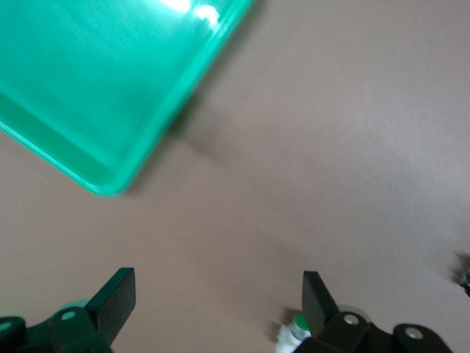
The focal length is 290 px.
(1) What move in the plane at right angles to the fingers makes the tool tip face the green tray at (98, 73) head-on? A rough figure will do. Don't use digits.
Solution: left: twelve centimetres, up: fifteen centimetres
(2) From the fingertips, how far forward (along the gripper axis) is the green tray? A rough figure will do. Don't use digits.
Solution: twelve centimetres
